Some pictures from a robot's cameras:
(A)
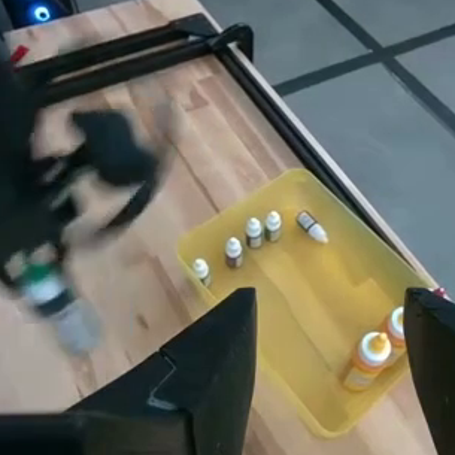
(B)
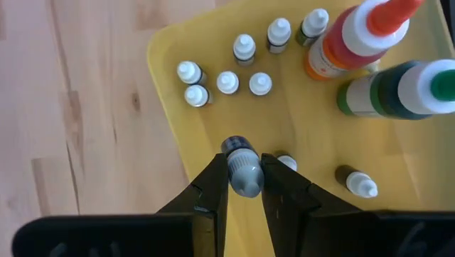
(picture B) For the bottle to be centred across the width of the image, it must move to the left.
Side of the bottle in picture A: left.
